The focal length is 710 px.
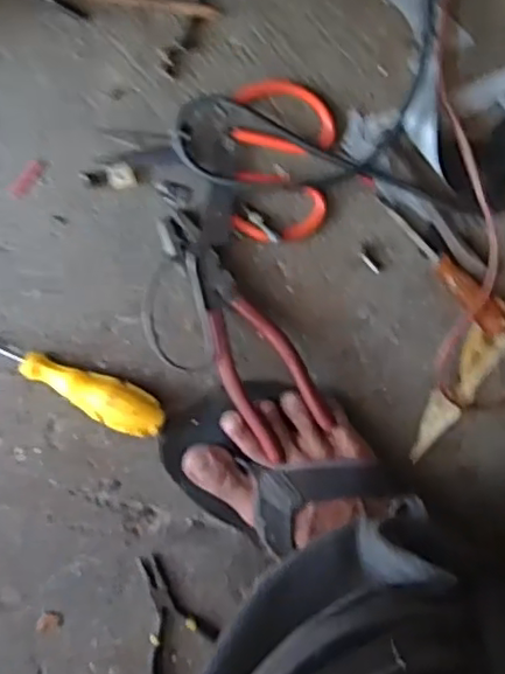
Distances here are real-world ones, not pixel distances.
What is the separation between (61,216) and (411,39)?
291 mm

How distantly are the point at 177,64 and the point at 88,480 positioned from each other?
1.043 ft

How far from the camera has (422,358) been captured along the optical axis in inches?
21.99

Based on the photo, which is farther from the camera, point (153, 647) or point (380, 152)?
point (153, 647)

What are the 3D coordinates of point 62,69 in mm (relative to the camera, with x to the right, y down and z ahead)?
(-137, -193, 513)

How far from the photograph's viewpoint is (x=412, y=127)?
51.3 centimetres

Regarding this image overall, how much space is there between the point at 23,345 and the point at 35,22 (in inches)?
9.19

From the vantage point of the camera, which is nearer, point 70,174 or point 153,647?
point 70,174

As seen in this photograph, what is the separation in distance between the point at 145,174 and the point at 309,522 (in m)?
0.281

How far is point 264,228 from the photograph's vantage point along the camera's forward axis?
526mm

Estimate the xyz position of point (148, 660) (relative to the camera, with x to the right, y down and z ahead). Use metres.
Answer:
(-0.081, 0.253, 0.577)

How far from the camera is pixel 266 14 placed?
514 mm

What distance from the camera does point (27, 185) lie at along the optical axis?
0.526 m

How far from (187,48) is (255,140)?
0.271 feet

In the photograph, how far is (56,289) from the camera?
21.05 inches

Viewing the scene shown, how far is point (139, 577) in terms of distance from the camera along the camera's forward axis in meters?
0.571

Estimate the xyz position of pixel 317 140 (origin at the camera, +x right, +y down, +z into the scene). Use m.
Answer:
(0.049, -0.146, 0.521)

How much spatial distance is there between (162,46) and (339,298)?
0.748 ft

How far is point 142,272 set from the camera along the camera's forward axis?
540 mm

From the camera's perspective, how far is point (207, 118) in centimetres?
52.1

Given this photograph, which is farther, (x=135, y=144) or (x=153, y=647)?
(x=153, y=647)
